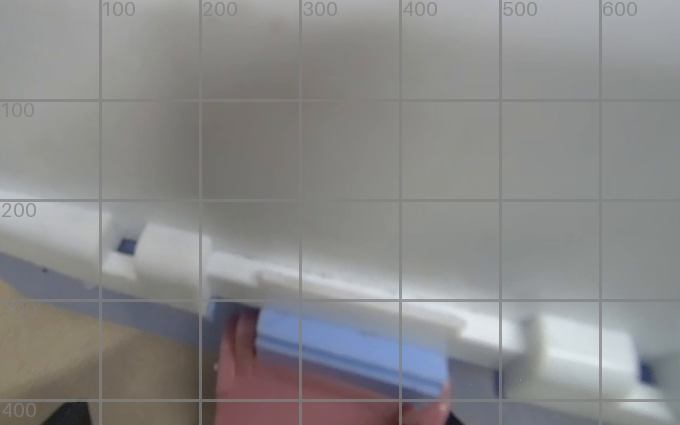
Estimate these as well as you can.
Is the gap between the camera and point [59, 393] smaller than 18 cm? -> Yes
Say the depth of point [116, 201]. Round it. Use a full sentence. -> The range from the camera to point [116, 201] is 6 cm.
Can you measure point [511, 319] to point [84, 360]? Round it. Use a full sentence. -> Taking depth into account, point [511, 319] and point [84, 360] are 13 cm apart.
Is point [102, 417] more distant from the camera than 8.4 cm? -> Yes
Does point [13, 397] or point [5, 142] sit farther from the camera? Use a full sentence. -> Out of point [13, 397] and point [5, 142], the one further from the camera is point [13, 397].
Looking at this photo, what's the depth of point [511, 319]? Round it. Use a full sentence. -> Seen from the camera, point [511, 319] lies at a depth of 7 cm.
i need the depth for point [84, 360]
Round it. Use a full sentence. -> Along the camera's viewing axis, point [84, 360] is 12 cm out.
